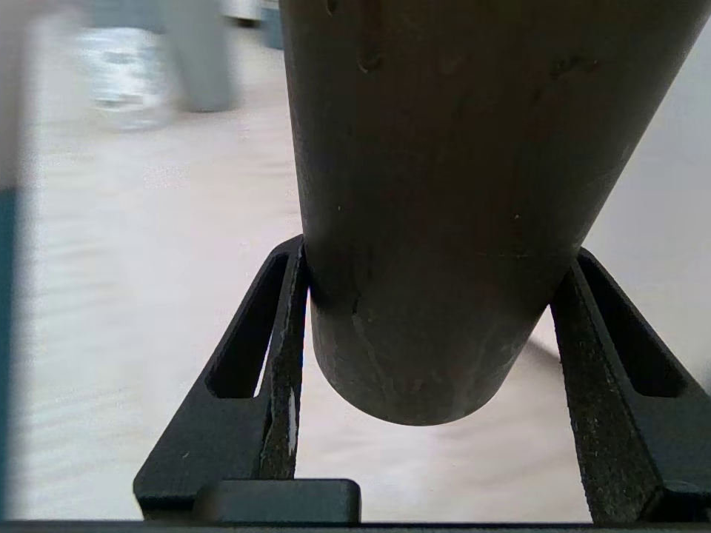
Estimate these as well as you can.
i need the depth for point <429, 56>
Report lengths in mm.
Approximately 62 mm.

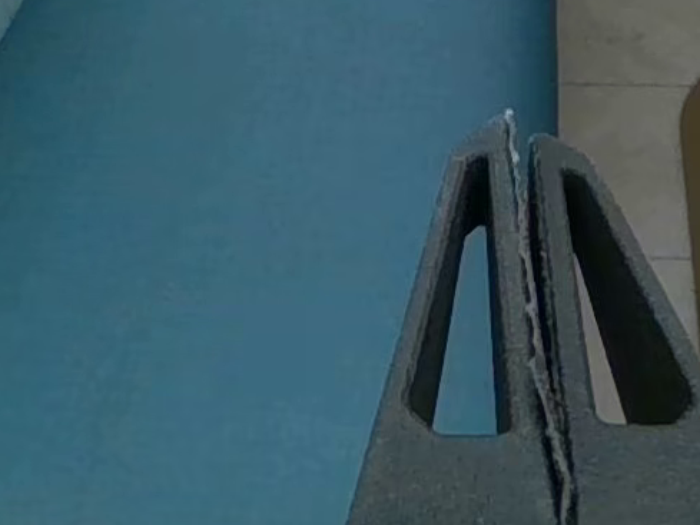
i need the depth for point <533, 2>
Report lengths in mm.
Approximately 839 mm.

